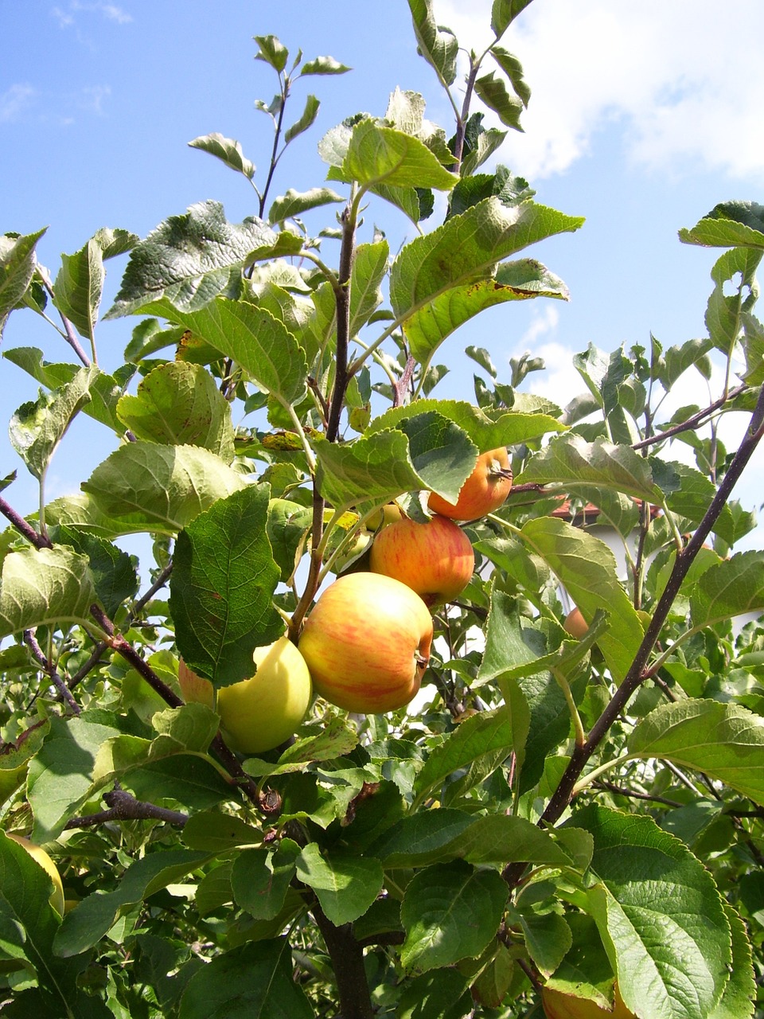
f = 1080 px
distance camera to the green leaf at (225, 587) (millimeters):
524
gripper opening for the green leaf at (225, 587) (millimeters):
49
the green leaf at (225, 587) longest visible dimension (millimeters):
93
